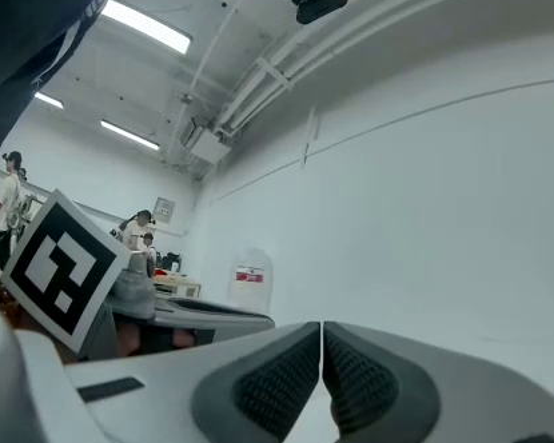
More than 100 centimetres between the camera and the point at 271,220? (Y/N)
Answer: Y
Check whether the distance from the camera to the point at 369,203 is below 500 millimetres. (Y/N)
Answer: N
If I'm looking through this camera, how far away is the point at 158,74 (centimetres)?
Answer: 251.3
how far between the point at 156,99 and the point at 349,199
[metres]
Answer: 3.667
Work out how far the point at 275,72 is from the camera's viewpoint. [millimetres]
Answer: 1497
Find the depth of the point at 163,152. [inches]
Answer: 162.7
